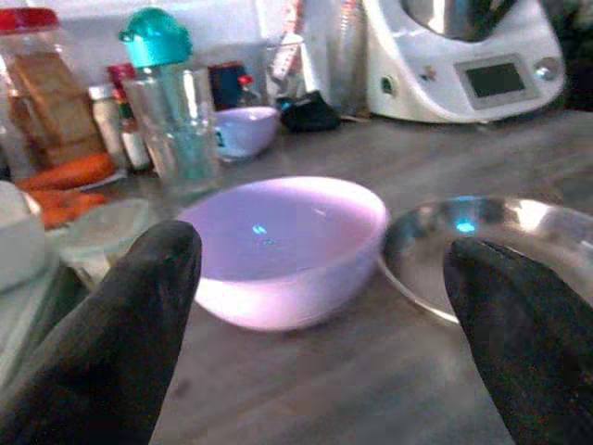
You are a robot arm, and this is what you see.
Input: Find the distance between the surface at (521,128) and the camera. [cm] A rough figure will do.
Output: Around 53 centimetres.
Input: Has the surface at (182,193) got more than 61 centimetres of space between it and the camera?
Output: No.
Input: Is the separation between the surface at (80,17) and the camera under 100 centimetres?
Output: Yes.
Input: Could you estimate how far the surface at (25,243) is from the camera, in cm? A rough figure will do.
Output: Around 28 centimetres.
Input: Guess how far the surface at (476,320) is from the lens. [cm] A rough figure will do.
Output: Around 9 centimetres.
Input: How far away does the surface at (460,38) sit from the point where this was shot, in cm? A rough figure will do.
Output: Around 58 centimetres.
